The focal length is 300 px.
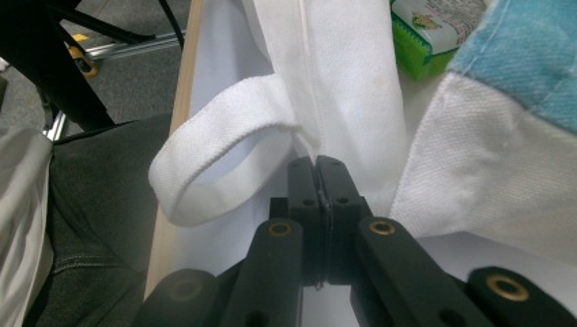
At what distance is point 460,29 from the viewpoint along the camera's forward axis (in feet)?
0.597

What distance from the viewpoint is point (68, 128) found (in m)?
1.139

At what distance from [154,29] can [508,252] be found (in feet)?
5.014

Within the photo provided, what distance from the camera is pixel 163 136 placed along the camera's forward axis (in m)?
0.342

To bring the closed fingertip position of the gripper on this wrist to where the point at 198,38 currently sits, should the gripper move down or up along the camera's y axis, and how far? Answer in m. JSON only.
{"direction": "up", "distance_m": 0.124}

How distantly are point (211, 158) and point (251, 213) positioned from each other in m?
0.103

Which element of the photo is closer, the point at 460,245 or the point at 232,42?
the point at 460,245

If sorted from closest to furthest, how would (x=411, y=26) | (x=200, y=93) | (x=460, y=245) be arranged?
(x=460, y=245), (x=411, y=26), (x=200, y=93)

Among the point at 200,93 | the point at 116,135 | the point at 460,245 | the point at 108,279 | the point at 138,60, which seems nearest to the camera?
the point at 460,245

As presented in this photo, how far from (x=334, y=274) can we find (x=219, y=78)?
0.208 m

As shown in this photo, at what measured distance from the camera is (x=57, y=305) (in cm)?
26.4

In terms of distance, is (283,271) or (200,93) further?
(200,93)

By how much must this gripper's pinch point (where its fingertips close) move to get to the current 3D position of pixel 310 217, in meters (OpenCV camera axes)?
(-0.003, 0.008, -0.034)

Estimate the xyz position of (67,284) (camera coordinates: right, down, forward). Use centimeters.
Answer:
(-20.6, 11.3, 27.4)

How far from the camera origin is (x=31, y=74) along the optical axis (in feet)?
1.273

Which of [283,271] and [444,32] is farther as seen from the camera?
[444,32]

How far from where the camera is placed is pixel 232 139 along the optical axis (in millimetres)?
92

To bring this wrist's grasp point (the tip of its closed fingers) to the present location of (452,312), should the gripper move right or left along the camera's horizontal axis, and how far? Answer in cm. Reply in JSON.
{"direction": "right", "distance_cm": 1.7}

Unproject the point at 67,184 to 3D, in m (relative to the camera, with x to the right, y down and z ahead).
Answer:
(-0.233, 0.023, 0.309)

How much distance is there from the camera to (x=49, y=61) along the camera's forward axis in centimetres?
38.3

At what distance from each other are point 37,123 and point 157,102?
503 millimetres

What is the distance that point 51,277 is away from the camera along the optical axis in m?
0.273

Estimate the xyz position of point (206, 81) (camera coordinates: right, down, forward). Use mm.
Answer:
(-69, -69, 250)

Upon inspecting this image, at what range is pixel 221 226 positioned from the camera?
0.188 meters

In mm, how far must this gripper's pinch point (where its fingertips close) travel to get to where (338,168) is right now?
17

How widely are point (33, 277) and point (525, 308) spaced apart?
1.118 ft

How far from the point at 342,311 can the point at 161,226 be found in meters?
0.128
